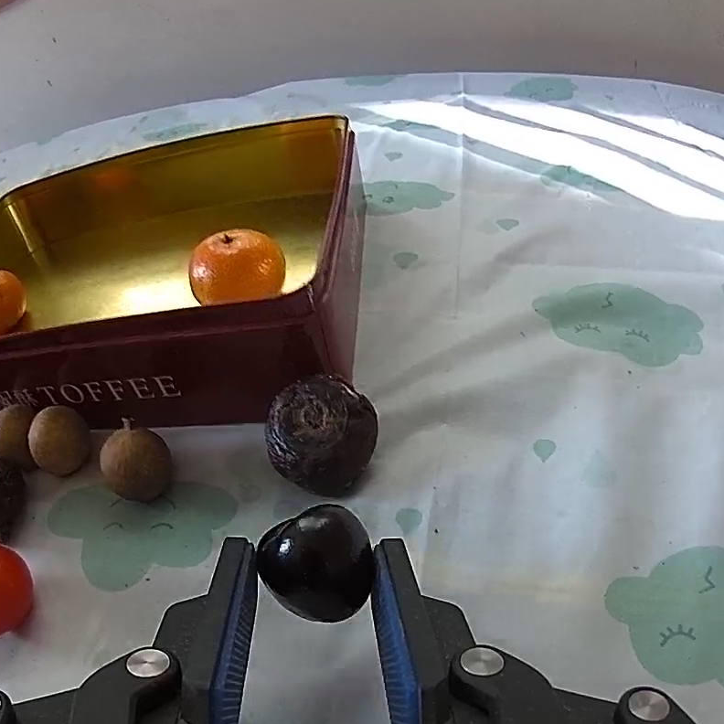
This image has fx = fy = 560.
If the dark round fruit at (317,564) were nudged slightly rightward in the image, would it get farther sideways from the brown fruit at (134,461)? yes
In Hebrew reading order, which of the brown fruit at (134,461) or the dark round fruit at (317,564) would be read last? the brown fruit
